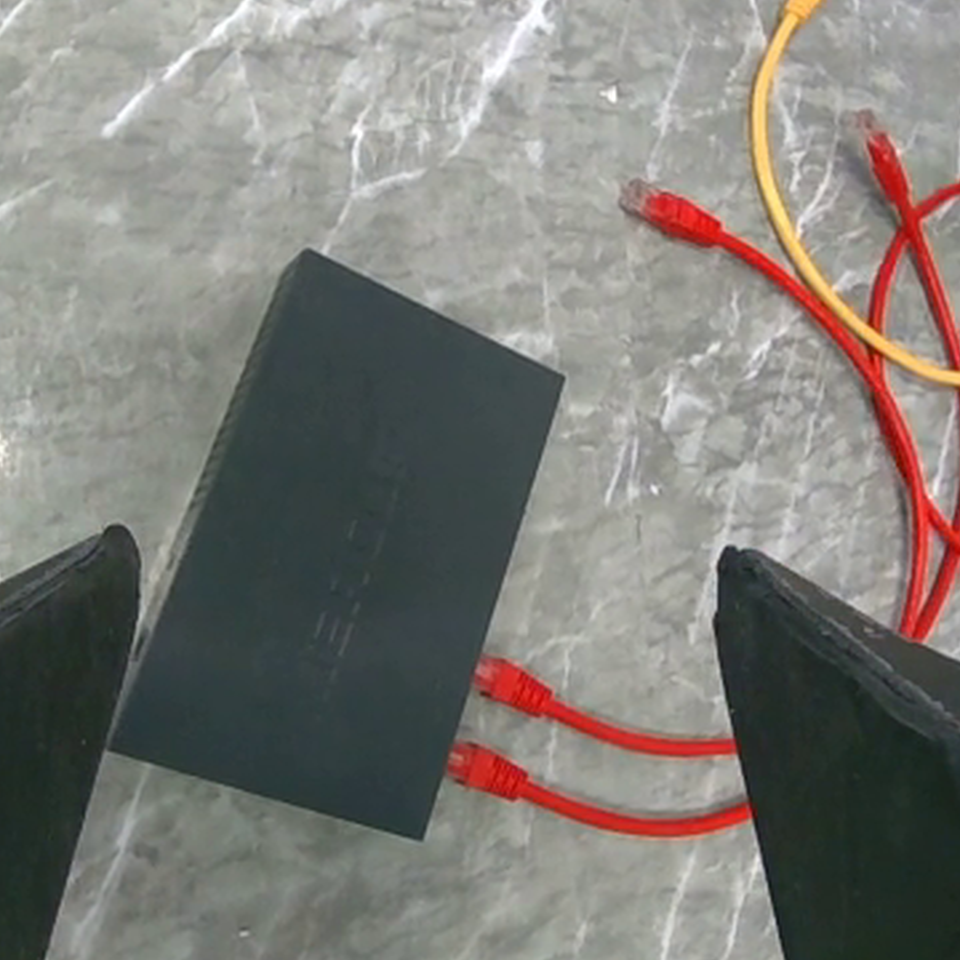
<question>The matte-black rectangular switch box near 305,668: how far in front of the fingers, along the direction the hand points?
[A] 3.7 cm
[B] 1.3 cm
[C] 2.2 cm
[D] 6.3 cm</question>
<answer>[D] 6.3 cm</answer>
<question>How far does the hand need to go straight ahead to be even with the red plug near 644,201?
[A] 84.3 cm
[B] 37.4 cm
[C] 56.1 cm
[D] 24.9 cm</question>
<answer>[D] 24.9 cm</answer>
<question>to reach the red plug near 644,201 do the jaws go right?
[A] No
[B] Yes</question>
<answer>[B] Yes</answer>
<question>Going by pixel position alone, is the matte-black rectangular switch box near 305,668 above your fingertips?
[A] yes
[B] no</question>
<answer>[B] no</answer>
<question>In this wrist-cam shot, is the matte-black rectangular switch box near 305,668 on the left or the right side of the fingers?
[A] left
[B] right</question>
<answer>[A] left</answer>
